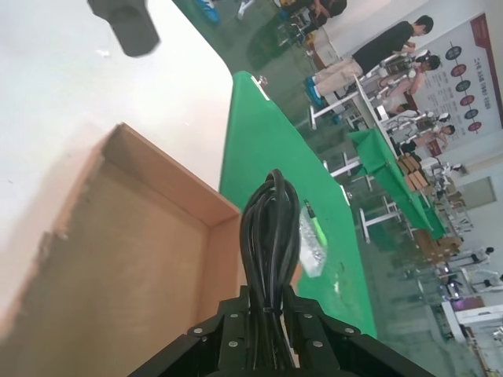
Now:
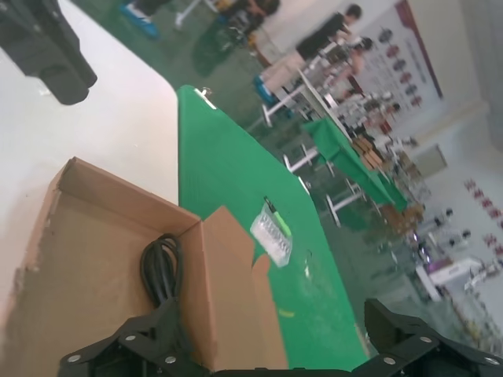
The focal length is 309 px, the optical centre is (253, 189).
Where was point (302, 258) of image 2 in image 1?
[334, 272]
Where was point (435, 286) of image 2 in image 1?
[460, 325]
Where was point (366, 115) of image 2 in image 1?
[417, 134]
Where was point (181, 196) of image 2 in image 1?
[222, 184]
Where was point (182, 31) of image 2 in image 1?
[243, 21]
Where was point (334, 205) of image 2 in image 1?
[366, 220]
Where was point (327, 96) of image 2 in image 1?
[379, 107]
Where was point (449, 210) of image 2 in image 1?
[490, 248]
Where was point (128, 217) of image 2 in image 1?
[166, 196]
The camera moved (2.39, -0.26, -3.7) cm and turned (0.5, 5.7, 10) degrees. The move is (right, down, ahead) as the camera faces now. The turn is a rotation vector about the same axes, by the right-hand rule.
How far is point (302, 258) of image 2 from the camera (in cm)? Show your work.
Same point in image 1: (334, 272)
Lens distortion: small
With the camera's turn undone = (334, 272) rotated by (-0.5, -5.7, -10) degrees = (315, 261)
Disparity in x = 315 - 302 = 13 px
Pixels from centre = 315 - 253 = 62 px
Depth = (focal length * move right - pixels from centre * move ahead) / disparity = (309 * 2.39 - 62 * (-3.7)) / 13 = (738.51 - (-229.4)) / 13 = 967.91 / 13 = 74.5 cm
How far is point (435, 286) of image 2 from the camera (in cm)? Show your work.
Same point in image 1: (460, 325)
Lens distortion: small
With the camera's turn undone = (460, 325) rotated by (-0.5, -5.7, -10) degrees = (438, 286)
Disparity in x = 438 - 435 = 3 px, too small to triangulate
Depth: about 444.6 cm
